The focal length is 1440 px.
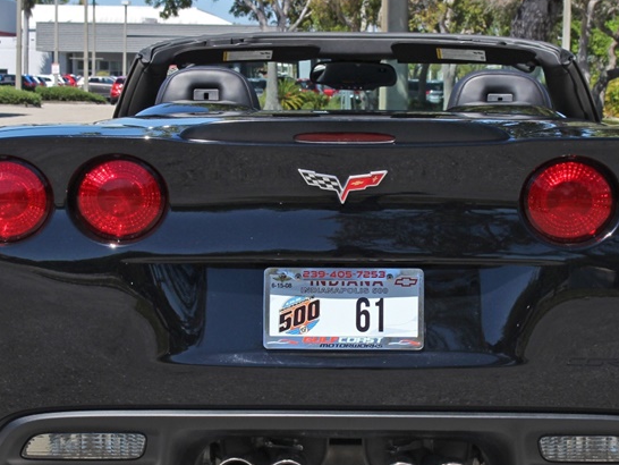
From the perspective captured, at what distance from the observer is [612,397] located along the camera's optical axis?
3405 mm

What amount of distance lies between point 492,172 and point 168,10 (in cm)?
5825

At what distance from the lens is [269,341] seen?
3405 mm

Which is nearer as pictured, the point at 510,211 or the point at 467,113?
the point at 510,211

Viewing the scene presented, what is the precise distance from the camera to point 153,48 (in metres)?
5.42

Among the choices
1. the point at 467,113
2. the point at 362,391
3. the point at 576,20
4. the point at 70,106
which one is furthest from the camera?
the point at 70,106

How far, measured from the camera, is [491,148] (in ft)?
11.4

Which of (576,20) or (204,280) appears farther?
(576,20)

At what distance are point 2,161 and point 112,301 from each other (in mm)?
444

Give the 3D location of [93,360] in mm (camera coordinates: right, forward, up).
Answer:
(-516, 3448, -305)

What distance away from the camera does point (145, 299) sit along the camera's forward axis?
3432 millimetres

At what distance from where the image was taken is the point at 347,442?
3.53m

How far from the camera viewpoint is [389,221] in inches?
135

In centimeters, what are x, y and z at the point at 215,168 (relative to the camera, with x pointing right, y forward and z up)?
(-22, 345, 15)

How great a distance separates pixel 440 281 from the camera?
3.42 m

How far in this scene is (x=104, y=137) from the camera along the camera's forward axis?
3.50 m

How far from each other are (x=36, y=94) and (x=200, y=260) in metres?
62.2

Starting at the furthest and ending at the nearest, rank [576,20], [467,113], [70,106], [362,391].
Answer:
[70,106], [576,20], [467,113], [362,391]

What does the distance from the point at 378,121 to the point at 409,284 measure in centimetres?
42

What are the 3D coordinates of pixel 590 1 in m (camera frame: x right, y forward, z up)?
(7.98, 40.88, 6.56)

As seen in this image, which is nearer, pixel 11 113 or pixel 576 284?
pixel 576 284

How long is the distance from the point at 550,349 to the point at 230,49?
224 cm

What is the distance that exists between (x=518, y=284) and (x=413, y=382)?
1.13 feet
